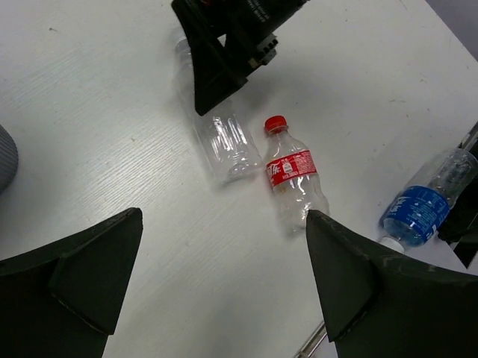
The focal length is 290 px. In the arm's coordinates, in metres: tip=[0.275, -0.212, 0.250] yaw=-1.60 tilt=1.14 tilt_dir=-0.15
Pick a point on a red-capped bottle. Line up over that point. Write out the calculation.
Red-capped bottle: pixel (294, 179)
Spot straight below the gripper: (182, 237)
Gap right in the picture: about 0.131 m
Gap up in the picture: about 0.072 m
Picture right, in the arm's axes = (cos(yaw), sin(yaw)) = (cos(-1.60), sin(-1.60)) = (-0.029, -1.000)
Picture up, in the arm's axes = (-sin(yaw), cos(yaw)) = (1.000, -0.029)
Move = gap right * picture right + gap up * picture up = 0.131 * (-0.029, -1.000) + 0.072 * (1.000, -0.029) = (0.068, -0.133) m
New position = tip + move = (0.275, -0.212) + (0.068, -0.133) = (0.343, -0.345) m
Distance to move = sqrt(0.068^2 + (-0.133)^2) = 0.149 m
Lined up before moving (within 0.02 m)? 0.149 >= 0.02, so no
